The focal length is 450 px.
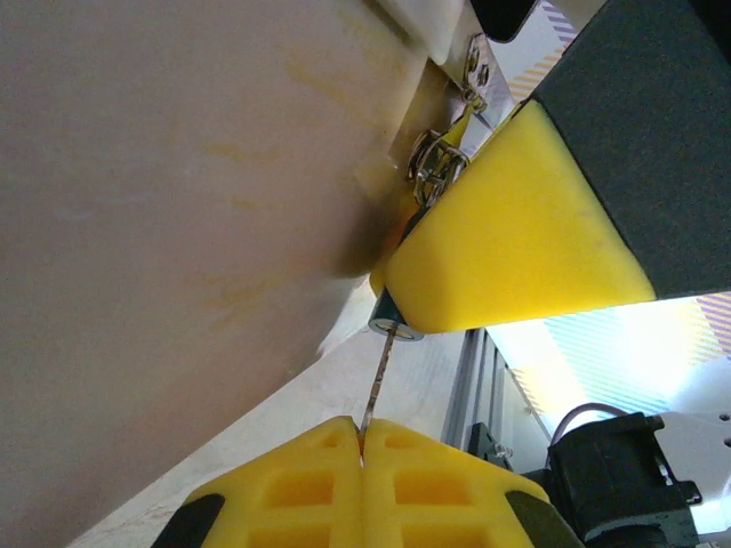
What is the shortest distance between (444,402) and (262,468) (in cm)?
37.9

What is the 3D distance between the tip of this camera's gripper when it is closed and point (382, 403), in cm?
24.7

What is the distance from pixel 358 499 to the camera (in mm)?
63

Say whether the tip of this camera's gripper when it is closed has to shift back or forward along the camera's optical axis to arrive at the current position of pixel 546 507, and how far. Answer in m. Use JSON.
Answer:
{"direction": "back", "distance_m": 0.032}

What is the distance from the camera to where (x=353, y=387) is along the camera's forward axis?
310 mm

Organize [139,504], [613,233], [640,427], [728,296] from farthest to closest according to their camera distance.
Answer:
[728,296], [640,427], [139,504], [613,233]

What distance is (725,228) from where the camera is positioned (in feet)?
0.223

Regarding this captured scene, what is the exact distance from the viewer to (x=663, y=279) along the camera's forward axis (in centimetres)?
6.7

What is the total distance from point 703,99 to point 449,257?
46 mm

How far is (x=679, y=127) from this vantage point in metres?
0.069

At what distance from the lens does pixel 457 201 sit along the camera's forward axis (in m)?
0.074

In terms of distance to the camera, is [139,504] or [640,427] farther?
[640,427]

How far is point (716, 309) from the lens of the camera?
55.6 cm

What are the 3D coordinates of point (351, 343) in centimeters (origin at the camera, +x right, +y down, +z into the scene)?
(-0.6, 5.0, 33.6)

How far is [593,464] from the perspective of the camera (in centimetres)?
30.6

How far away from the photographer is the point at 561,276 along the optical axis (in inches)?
2.70

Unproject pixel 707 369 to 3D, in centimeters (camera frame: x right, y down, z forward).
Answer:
(45.8, 12.3, 58.2)

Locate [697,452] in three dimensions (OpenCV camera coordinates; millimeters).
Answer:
(213, 111, 279)

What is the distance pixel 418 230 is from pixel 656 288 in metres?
0.038

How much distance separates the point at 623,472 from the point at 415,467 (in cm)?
29.3

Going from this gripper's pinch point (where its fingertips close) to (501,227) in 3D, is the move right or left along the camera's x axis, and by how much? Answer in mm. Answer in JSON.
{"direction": "right", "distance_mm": 22}

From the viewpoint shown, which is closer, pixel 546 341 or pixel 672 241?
pixel 672 241

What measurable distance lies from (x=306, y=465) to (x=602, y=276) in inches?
2.15

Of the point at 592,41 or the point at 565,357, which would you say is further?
the point at 565,357

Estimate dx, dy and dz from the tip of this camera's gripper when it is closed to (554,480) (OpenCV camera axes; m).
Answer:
(0.145, 0.117, 0.238)

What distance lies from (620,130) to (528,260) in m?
0.025

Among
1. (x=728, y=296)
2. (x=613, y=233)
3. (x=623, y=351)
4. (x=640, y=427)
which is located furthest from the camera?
(x=623, y=351)
